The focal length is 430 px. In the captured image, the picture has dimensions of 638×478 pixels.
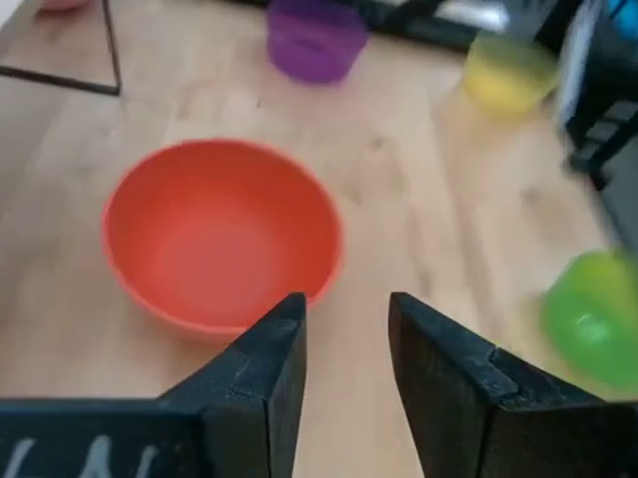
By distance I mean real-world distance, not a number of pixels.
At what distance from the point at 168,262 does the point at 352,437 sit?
173 millimetres

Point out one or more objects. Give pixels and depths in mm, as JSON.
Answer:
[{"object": "red bowl", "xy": [223, 233], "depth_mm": 328}]

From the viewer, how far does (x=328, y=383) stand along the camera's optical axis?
0.30 m

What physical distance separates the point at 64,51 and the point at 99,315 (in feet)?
1.01

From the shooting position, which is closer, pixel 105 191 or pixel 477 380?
pixel 477 380

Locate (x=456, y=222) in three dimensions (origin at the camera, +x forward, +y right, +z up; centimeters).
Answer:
(42.0, 13.3, 1.6)

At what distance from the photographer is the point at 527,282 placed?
396mm

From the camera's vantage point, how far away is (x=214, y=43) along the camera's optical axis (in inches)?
19.76

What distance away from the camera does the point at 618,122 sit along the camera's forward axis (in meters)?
0.67

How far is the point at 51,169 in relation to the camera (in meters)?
0.35

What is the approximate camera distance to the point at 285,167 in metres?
0.31

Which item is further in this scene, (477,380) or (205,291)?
(205,291)

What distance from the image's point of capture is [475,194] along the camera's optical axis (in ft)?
1.48

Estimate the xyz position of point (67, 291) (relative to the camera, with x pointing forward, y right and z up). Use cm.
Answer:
(29.2, -17.4, -3.6)

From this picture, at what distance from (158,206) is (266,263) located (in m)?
0.09

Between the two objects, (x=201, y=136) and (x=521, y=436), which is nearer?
(x=521, y=436)

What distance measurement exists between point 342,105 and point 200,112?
0.16 metres

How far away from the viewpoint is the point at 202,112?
16.89 inches
